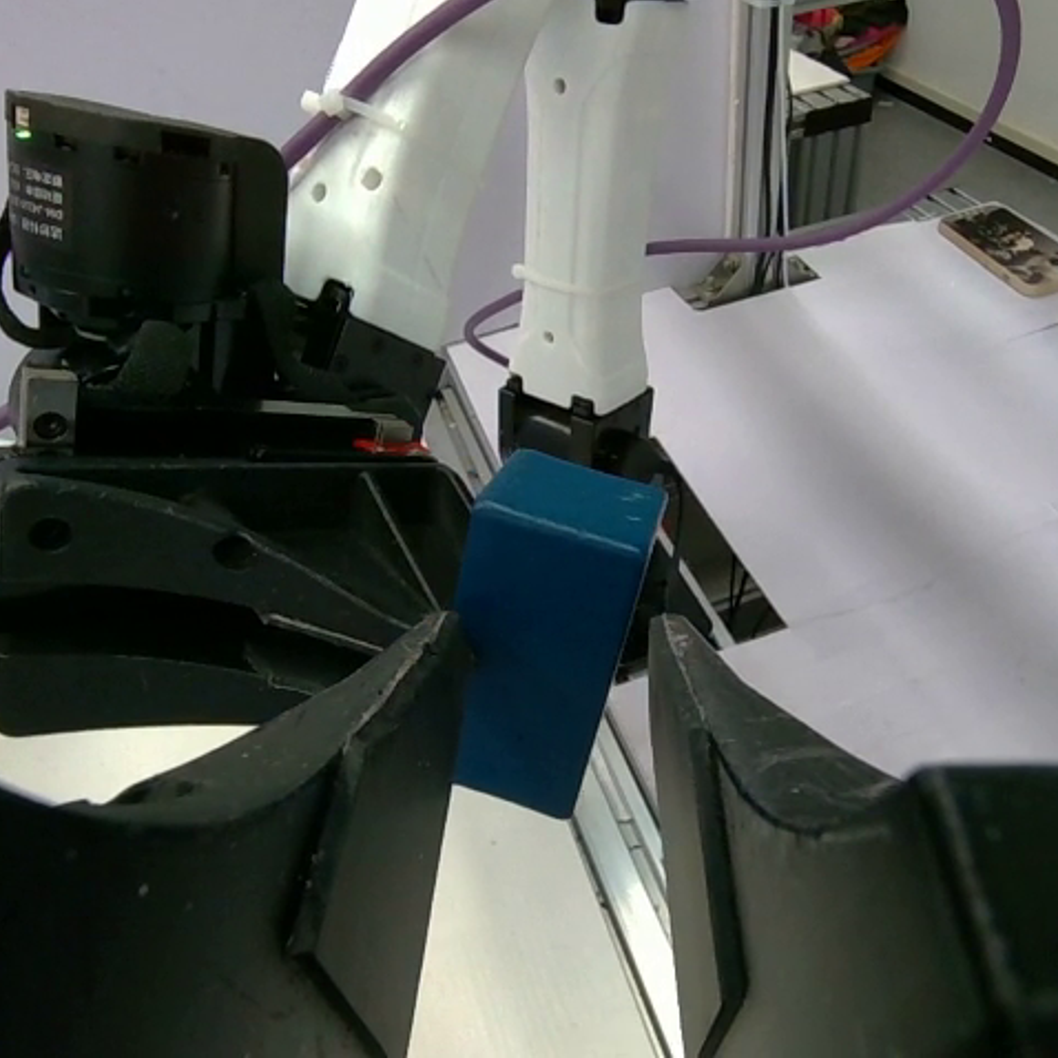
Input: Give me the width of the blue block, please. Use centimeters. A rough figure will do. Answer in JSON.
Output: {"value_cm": 3}
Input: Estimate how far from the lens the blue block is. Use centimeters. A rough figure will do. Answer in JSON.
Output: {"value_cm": 14}
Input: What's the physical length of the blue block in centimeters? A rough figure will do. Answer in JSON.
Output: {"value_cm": 6}
